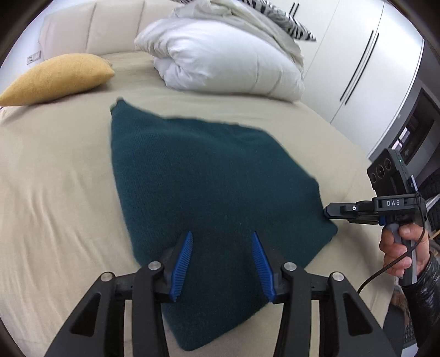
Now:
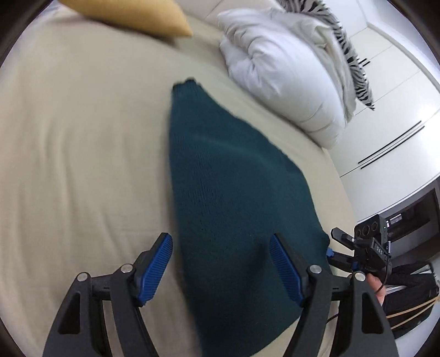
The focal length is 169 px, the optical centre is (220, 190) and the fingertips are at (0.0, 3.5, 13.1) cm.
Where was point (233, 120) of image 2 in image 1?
[162, 120]
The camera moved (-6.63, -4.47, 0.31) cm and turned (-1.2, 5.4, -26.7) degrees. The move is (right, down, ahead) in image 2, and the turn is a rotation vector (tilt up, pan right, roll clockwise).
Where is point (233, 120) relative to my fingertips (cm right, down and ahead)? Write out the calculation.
Match in image 1: (162, 120)
Lens distortion: large, but it has little effect on this depth
Without the rotation = (162, 120) rotated by (1.2, -5.4, 26.7) degrees = (184, 91)
Parallax in x = 184 - 233 = -49 px
Pixels from centre = 184 - 220 = -36 px
Depth = (focal length * move right - pixels from centre * move ahead) / parallax = (169 * (-6.63) - (-36) * 0.31) / (-49) = (-1120.47 - (-11.16)) / (-49) = -1109.31 / (-49) = 22.6 cm
Right of the camera ~ 1.9 cm
Down from the camera ~ -9.9 cm
From the fingertips = (right, down, depth) - fingertips = (1.9, -9.9, 22.6) - (0.0, 3.5, 13.1) = (1.9, -13.4, 9.5) cm
Between the fingers? no
